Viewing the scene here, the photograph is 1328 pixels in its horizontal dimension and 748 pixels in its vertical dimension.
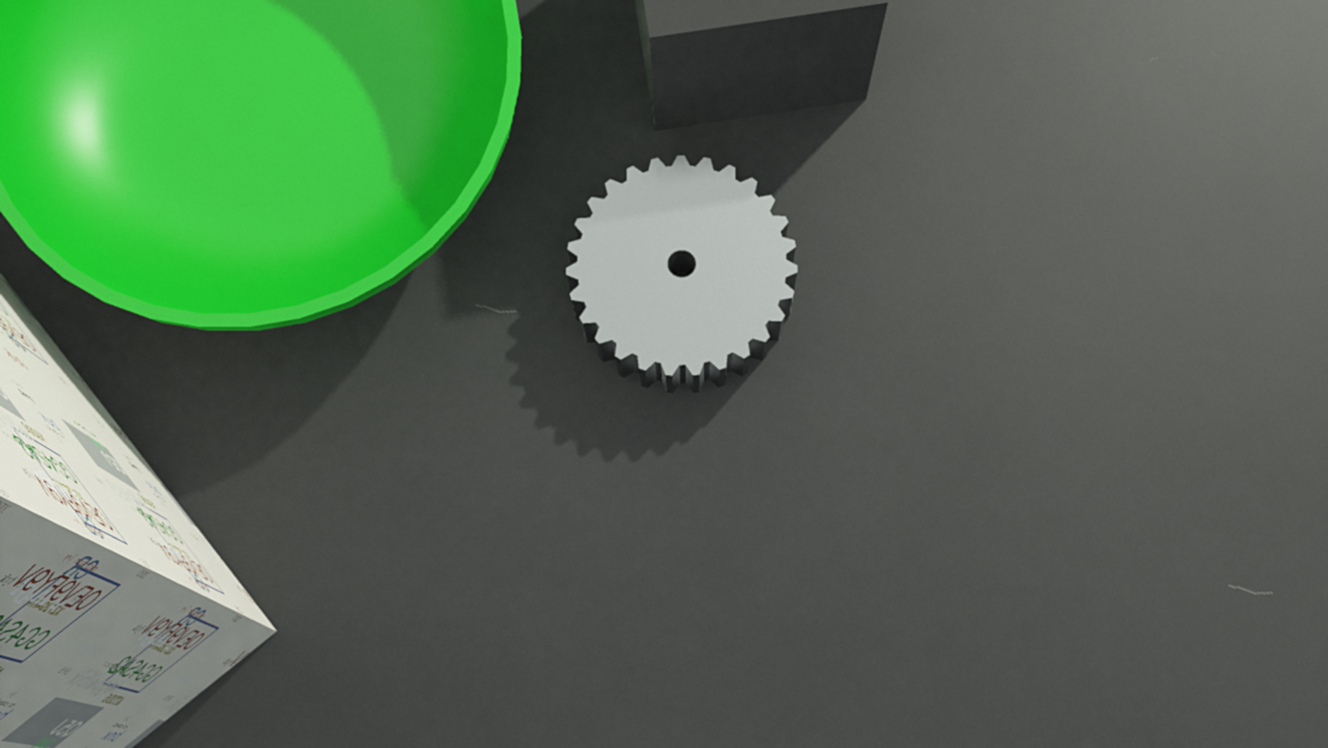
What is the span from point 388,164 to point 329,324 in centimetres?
4.2

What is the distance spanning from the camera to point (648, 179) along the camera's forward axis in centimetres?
41.6

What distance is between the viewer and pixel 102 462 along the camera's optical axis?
1.163 feet

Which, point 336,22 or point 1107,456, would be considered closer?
point 1107,456

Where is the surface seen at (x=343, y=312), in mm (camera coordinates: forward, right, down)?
(427, -77, -15)

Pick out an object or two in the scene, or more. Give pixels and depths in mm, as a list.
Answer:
- gear (667,243): 412 mm

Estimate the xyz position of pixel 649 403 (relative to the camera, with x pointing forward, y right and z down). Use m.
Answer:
(0.419, -0.003, 0.007)

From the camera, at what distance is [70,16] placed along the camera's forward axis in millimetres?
430

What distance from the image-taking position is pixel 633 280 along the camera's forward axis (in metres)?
0.410

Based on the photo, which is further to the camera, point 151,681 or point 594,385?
point 594,385

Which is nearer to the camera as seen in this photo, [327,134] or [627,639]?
[627,639]

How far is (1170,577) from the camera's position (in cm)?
40.7

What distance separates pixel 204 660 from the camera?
38.4 cm

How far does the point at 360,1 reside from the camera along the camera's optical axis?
44.2cm

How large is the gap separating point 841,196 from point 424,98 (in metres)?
0.105

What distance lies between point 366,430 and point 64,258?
0.257 feet

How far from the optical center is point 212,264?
0.422 metres

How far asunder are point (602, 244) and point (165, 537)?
120 mm
